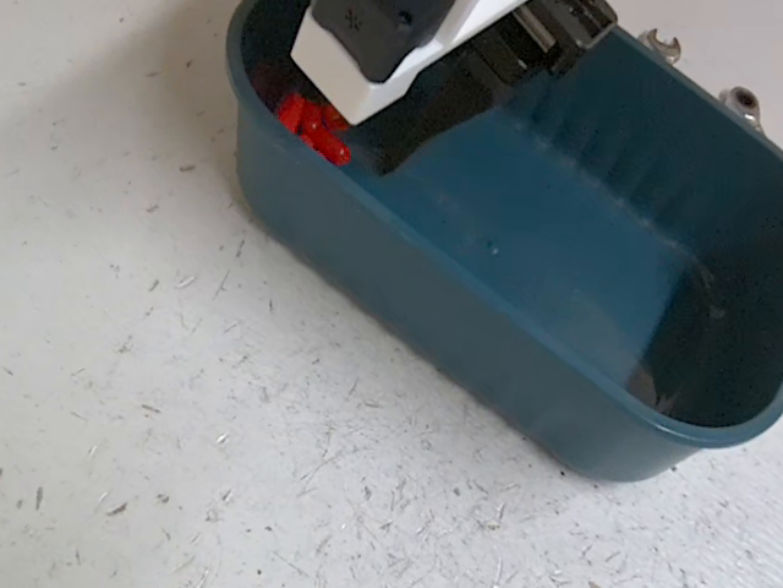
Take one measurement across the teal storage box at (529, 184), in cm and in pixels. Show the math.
Physical span ≈ 16.7 cm
Opposite edges: (410, 343), (637, 42)
Span in pixels = √((637 − 410)² + (343 − 42)²) = 377 px
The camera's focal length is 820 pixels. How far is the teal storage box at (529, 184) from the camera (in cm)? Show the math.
Distance = focal length × physical span ÷ span in pixels = 820 × 16.7 ÷ 377 = 36.3 cm
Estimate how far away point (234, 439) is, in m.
0.30
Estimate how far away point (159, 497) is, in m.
0.28
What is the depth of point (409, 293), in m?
0.31
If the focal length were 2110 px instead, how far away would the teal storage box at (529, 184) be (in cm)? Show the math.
Distance = focal length × physical span ÷ span in pixels = 2110 × 16.7 ÷ 377 = 93.5 cm
